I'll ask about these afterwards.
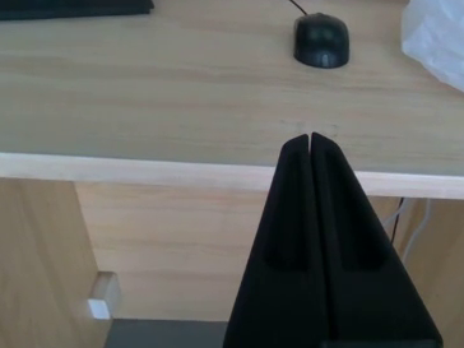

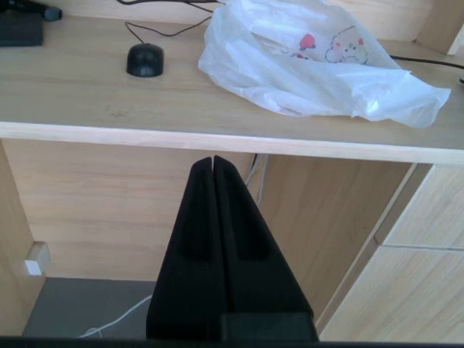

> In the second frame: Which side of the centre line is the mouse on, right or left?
Left
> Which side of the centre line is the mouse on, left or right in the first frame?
Right
